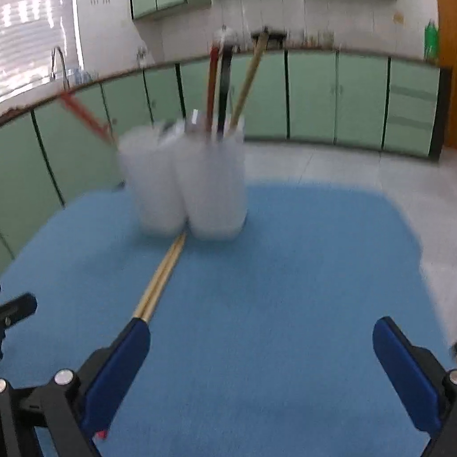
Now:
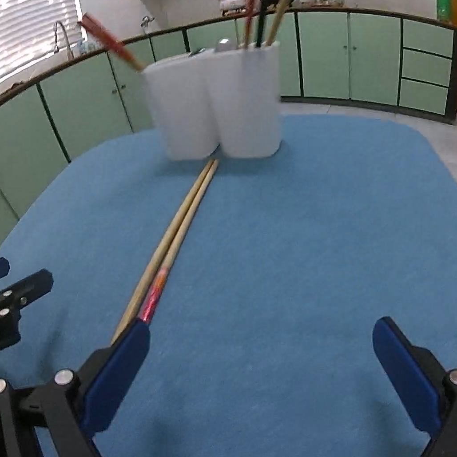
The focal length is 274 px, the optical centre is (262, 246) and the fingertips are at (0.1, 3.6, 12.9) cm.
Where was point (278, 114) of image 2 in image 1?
[243, 191]
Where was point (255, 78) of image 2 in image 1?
[218, 166]
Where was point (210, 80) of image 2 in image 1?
[177, 164]
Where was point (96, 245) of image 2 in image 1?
[75, 310]
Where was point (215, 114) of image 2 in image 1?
[183, 193]
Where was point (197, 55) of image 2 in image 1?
[167, 136]
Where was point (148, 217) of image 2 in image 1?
[121, 290]
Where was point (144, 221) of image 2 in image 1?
[118, 294]
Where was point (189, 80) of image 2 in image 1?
[159, 162]
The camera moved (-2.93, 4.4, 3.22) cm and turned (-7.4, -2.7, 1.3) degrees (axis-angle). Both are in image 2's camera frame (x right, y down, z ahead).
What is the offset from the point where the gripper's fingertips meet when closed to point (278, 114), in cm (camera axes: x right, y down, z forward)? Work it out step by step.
Same point in image 1: (243, 191)
Lens distortion: too large to triangulate
Depth ≈ 26.8 cm
Right of the camera ≈ 1.7 cm
Down from the camera ≈ -14.1 cm
Offset = (right, down, depth) − fingertips = (1.7, -14.1, 26.8) − (0.1, 3.6, 12.9) = (1.6, -17.7, 13.9) cm
Would closing now pinch that exact spot? no
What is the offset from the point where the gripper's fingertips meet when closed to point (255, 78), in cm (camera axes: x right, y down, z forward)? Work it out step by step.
Same point in image 1: (218, 166)
Lens distortion: too large to triangulate
Depth ≈ 22.6 cm
Right of the camera ≈ -0.7 cm
Down from the camera ≈ -16.0 cm
Offset = (right, down, depth) − fingertips = (-0.7, -16.0, 22.6) − (0.1, 3.6, 12.9) = (-0.8, -19.6, 9.7) cm
Would closing now pinch that exact spot? no
